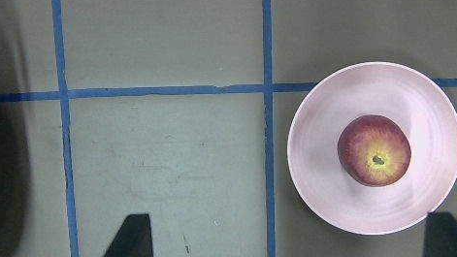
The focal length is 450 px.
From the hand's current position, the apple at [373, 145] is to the right.
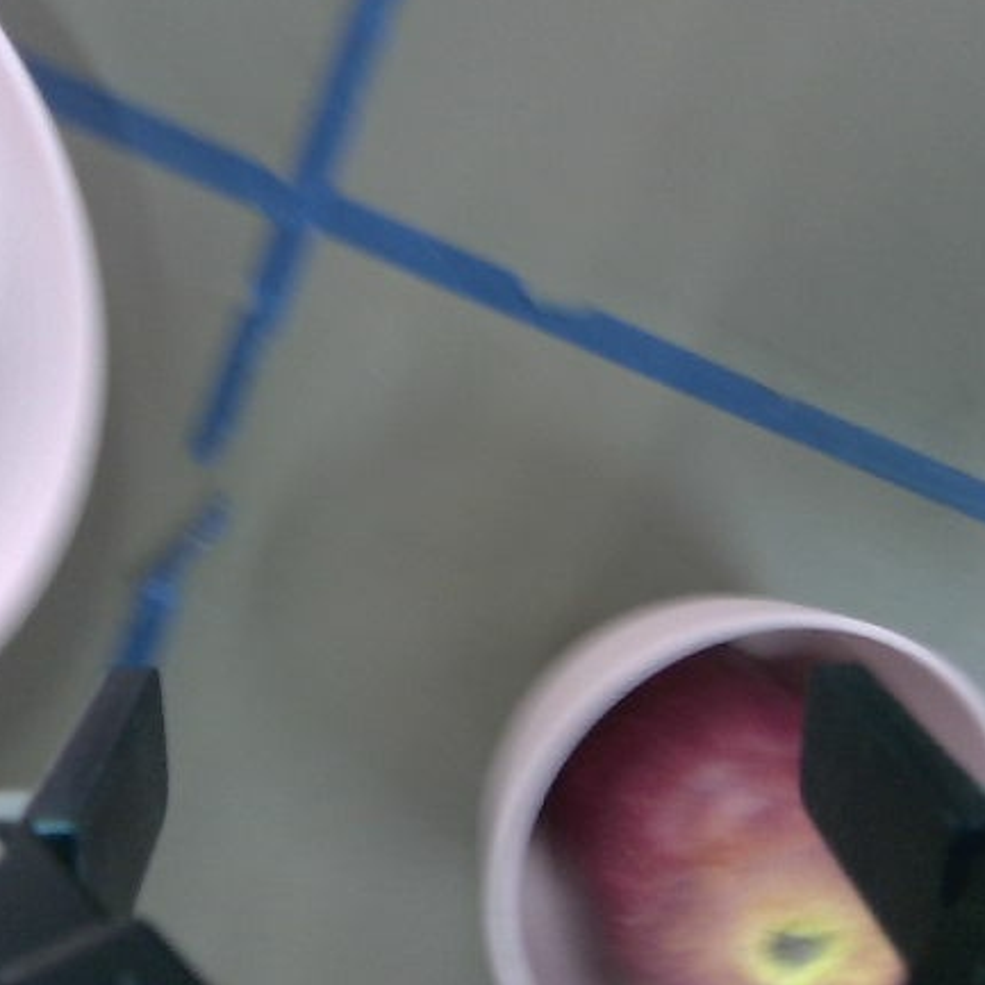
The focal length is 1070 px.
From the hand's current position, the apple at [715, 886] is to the right.
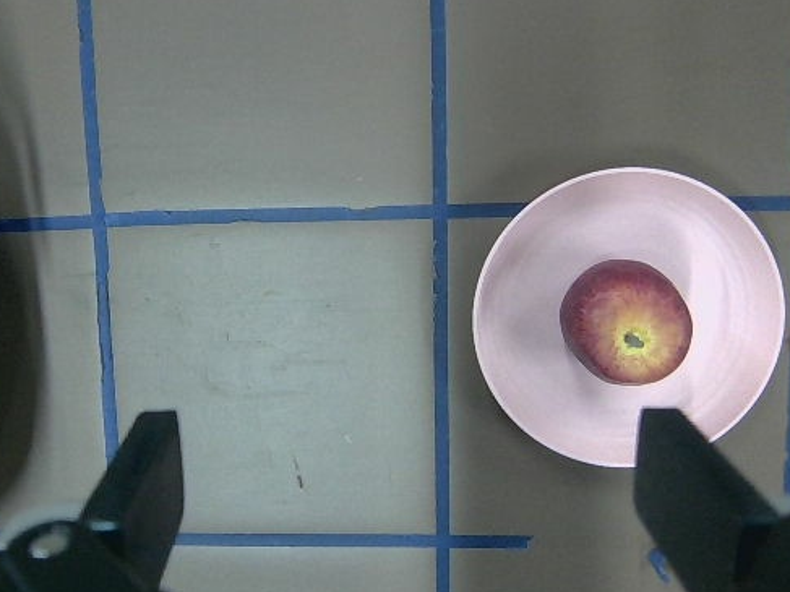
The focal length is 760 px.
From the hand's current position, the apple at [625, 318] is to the right.
